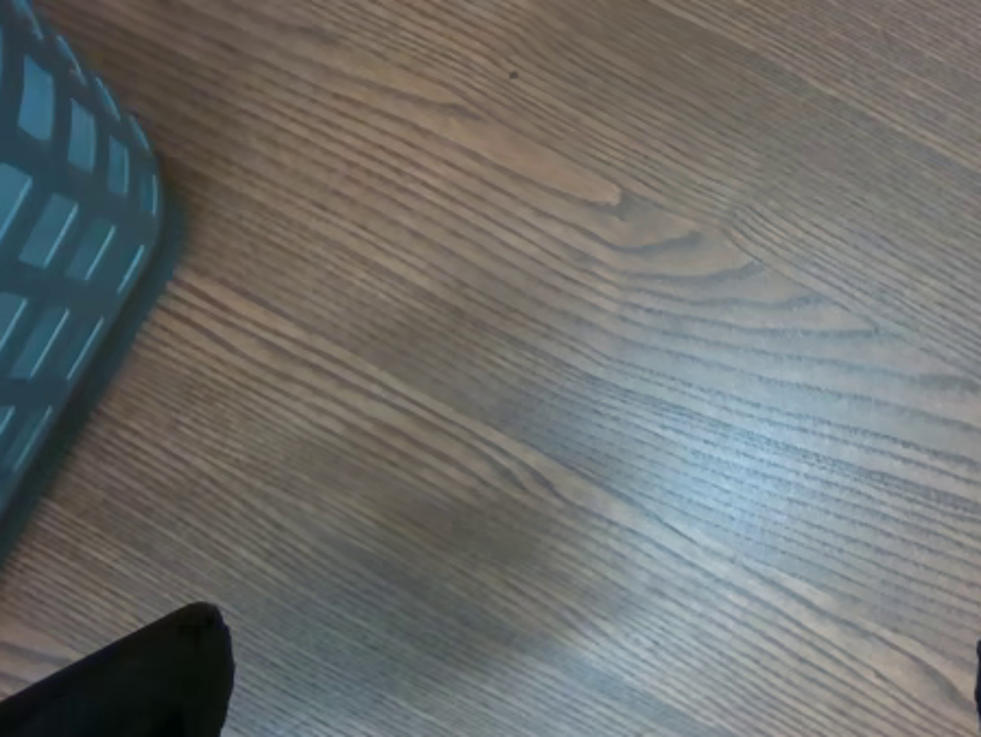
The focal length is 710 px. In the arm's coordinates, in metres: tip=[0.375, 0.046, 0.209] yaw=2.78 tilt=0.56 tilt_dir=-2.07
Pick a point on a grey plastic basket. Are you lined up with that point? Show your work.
Grey plastic basket: pixel (36, 230)
Going straight down, the gripper lands at: (552, 524)
Error right in the image ≈ -0.153 m
Error up in the image ≈ 0.090 m
Image right, in the arm's axes = (cos(yaw), sin(yaw)) = (cos(2.78), sin(2.78)) = (-0.935, 0.354)
Image up, in the arm's axes = (-sin(yaw), cos(yaw)) = (-0.354, -0.935)
Move = error right * image right + error up * image up = -0.153 * (-0.935, 0.354) + 0.090 * (-0.354, -0.935) = (0.111, -0.138) m
Target = tip + move = (0.375, 0.046) + (0.111, -0.138) = (0.486, -0.092) m
Distance to move = sqrt(0.111^2 + (-0.138)^2) = 0.177 m
Lined up (within 0.02 m)? 0.177 >= 0.02, so no
